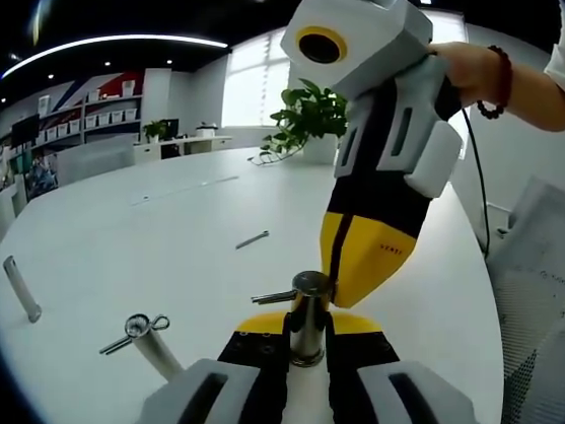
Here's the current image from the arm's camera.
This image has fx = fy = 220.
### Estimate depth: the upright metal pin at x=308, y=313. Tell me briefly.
It's roughly 9.2 centimeters from the lens.

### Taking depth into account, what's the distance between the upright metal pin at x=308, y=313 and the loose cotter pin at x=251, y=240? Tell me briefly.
It's about 17.2 centimeters.

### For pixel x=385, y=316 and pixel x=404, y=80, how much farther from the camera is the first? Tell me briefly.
About 6.5 centimeters further away.

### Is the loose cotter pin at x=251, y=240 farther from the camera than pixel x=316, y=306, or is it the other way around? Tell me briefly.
The loose cotter pin at x=251, y=240 is further.

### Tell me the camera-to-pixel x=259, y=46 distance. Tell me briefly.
Around 303.1 centimeters.

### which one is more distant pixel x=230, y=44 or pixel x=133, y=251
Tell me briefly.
Probably pixel x=230, y=44.

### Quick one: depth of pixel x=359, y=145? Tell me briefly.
11.3 centimeters, roughly.

